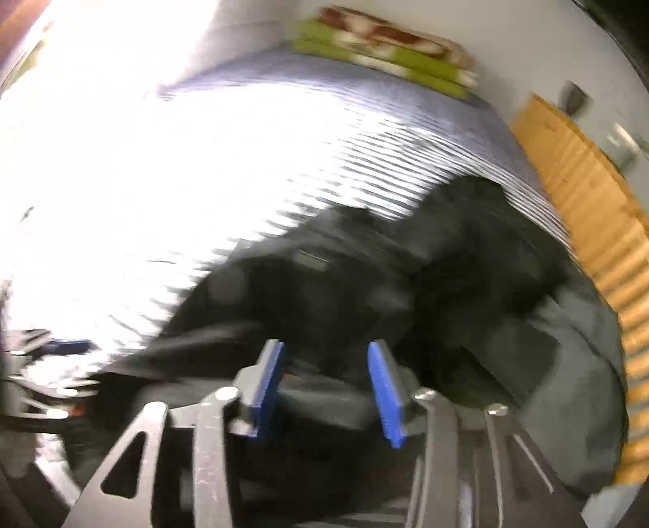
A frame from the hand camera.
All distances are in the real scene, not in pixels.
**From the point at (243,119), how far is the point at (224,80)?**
approx. 0.289 meters

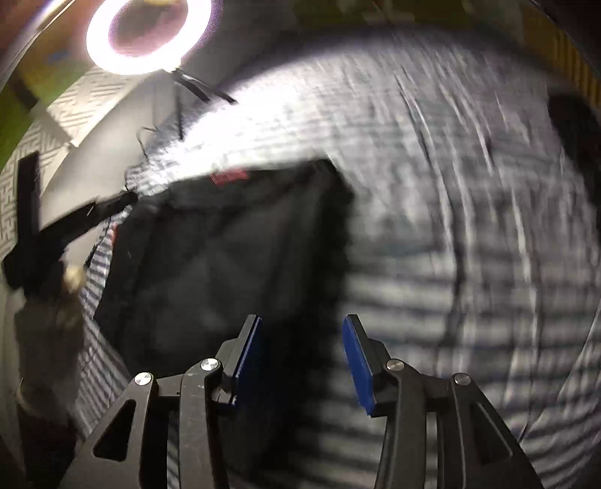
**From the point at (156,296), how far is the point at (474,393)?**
approx. 0.255 meters

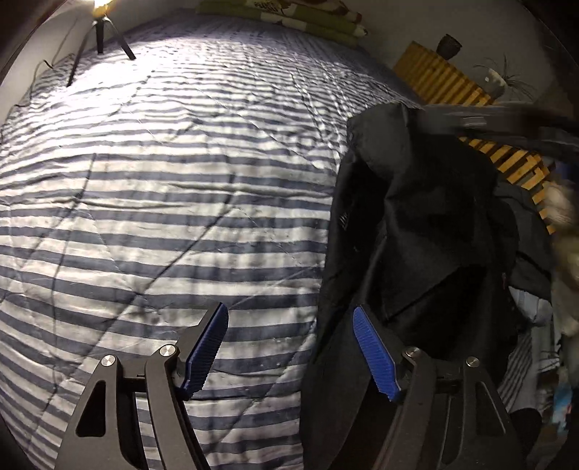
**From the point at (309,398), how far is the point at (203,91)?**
approx. 0.361 meters

